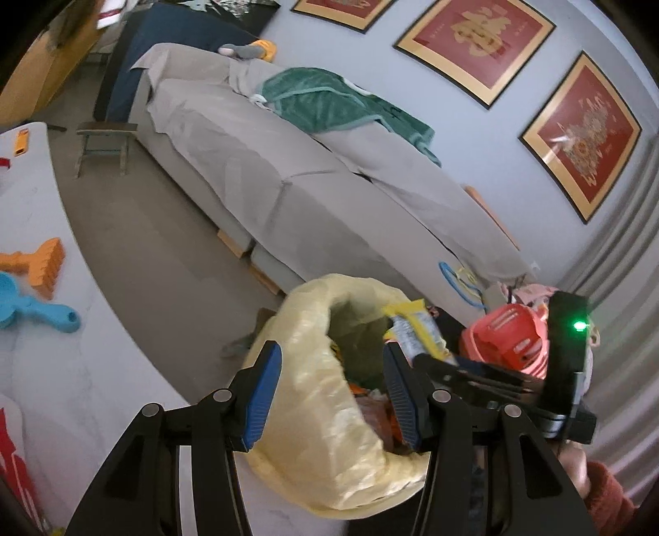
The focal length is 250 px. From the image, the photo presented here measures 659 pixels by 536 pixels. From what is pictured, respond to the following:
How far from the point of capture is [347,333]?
1.019 feet

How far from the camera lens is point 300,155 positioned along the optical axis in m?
0.882

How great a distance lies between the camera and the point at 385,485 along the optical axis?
0.452 ft

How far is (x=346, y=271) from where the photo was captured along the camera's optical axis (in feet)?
2.410

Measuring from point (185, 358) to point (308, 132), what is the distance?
1.181 metres

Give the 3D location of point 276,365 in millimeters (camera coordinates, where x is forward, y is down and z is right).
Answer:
(107, 39, -24)

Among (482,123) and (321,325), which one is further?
(482,123)

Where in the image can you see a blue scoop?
(25,305)

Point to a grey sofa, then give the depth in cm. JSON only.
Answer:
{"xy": [288, 165], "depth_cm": 77.0}

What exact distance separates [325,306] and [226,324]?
2.031 ft

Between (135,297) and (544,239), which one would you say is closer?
(135,297)

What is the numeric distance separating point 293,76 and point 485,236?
135.9cm

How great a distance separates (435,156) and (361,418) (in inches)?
54.80

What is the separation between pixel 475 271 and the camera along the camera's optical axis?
112.0 cm

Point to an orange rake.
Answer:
(45, 264)

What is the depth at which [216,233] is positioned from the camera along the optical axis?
0.964m

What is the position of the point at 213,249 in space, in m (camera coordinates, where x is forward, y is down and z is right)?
(0.898, -0.113, -0.450)

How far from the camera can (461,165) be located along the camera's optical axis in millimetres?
1180

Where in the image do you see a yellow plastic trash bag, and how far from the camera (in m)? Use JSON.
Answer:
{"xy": [313, 433], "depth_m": 0.141}

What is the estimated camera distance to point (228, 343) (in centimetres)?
70.5

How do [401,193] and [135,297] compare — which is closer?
[135,297]
